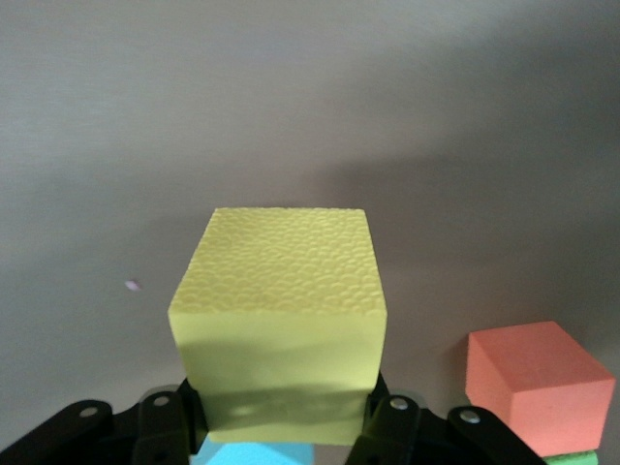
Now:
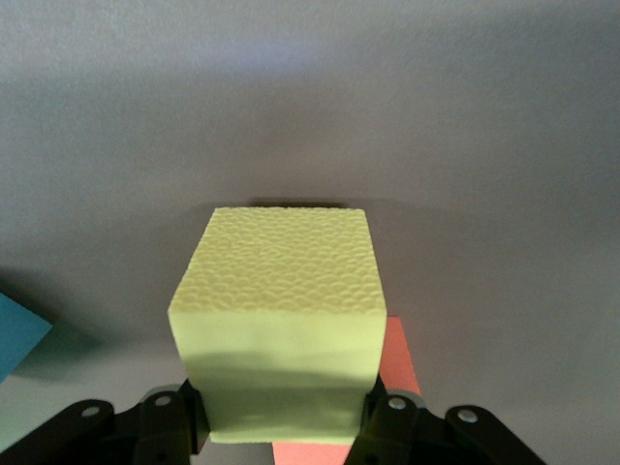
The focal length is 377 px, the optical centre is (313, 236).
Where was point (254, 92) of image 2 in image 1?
[458, 230]
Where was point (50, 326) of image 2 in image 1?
hidden
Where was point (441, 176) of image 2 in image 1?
[570, 254]
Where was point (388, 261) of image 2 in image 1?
[541, 310]
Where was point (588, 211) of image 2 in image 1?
out of view
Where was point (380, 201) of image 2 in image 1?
[533, 275]
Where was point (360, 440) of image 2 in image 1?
on the gripper
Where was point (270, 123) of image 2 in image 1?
[467, 244]
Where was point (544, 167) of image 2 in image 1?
out of view
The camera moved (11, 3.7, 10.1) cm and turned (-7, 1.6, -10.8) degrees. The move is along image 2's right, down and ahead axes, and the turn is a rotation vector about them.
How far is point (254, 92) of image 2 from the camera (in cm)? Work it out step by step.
Match in image 1: (458, 230)
Lens distortion: small
Without the rotation = (458, 230) rotated by (7, -1.6, 10.8) degrees = (450, 210)
Shift in x = 450 - 254 = 196 px
Pixels from centre = 450 - 313 = 137 px
Depth = (focal length × move right - pixels from centre × move ahead) / shift = (377 × 11 - 137 × 10.1) / 196 = (4147 - 1383.7) / 196 = 2763.3 / 196 = 14.1 cm
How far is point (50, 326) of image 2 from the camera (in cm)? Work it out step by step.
Match in image 1: hidden, so can't triangulate
Depth by eye ≈ 19.7 cm
